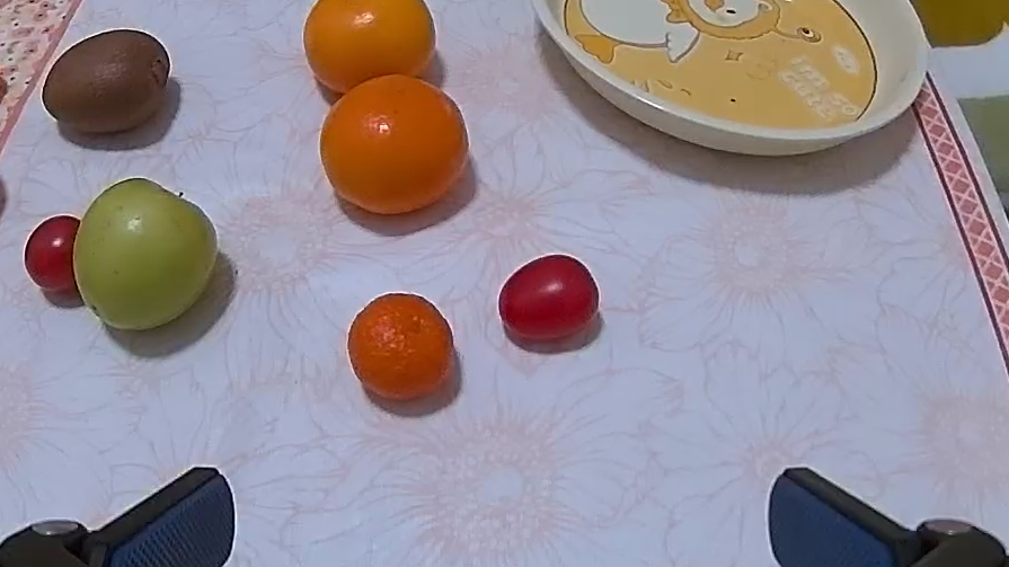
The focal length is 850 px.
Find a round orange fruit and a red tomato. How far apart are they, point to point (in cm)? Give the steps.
Round orange fruit: pixel (373, 24), depth ≈ 34.6 cm
Red tomato: pixel (549, 299), depth ≈ 29.4 cm
Gap across the image ≈ 13.6 cm
Depth gap = 34.6 - 29.4 = 5.2 cm
Total distance = √(gap across the image² + depth gap²) = √(13.6² + 5.2²) = 14.6 cm
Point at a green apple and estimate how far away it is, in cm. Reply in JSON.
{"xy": [142, 258], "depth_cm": 27.5}
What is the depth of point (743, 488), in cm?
27.6
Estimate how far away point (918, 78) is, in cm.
35.1
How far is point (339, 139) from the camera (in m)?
0.316
